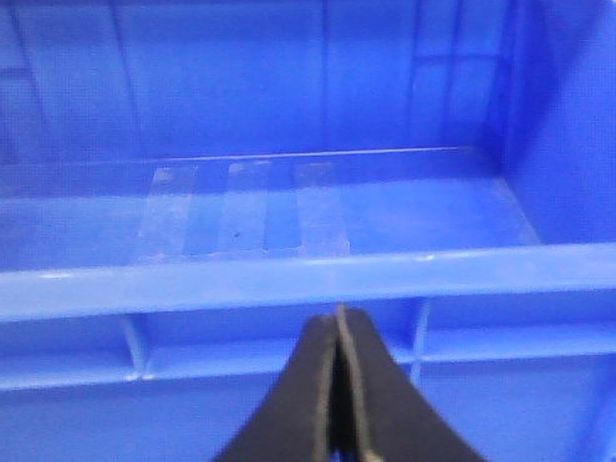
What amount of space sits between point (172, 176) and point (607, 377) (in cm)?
34.2

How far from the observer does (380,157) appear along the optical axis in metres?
0.46

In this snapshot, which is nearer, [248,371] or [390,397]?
[390,397]

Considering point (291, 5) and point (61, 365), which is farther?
point (291, 5)

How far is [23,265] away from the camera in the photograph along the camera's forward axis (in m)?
0.38

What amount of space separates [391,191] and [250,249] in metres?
0.11

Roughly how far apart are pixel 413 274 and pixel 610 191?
0.20 m

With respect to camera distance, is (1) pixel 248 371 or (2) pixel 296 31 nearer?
(1) pixel 248 371

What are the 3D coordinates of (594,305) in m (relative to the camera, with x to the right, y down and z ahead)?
(0.069, 0.018, 0.146)

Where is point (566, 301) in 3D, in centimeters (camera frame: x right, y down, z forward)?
(6.2, 1.7, 14.5)

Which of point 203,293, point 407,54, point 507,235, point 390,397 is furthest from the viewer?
point 407,54

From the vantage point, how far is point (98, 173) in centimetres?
45.1

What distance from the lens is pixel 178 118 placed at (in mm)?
439

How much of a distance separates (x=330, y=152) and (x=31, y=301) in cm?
34.1

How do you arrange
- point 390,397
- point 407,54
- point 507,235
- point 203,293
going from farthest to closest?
1. point 407,54
2. point 507,235
3. point 203,293
4. point 390,397

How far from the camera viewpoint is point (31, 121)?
438 mm

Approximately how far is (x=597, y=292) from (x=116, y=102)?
1.202ft

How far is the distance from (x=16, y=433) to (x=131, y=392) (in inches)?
1.48

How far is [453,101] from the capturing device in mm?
439

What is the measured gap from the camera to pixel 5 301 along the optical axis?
0.14 meters

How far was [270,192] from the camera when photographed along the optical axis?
0.43m

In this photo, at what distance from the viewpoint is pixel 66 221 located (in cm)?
41.2

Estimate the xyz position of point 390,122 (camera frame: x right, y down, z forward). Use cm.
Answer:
(6.1, -8.1, 44.9)
